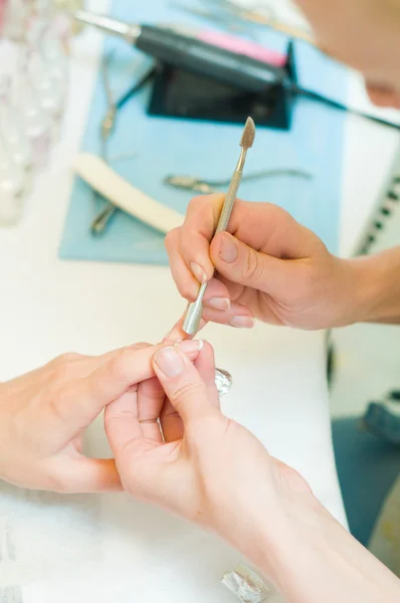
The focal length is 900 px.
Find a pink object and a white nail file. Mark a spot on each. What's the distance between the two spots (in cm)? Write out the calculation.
Pink object: pixel (243, 47), depth: about 66.0 cm
White nail file: pixel (126, 194), depth: about 55.3 cm
Offset across the image: about 14.3 cm
Depth offset = 66.0 - 55.3 = 10.7 cm
Straight-line distance = sqrt(offset across the image^2 + depth offset^2) = sqrt(14.3^2 + 10.7^2) = 17.9 cm
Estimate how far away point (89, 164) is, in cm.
57.4
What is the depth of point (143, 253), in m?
0.536
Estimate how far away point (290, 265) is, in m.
0.455
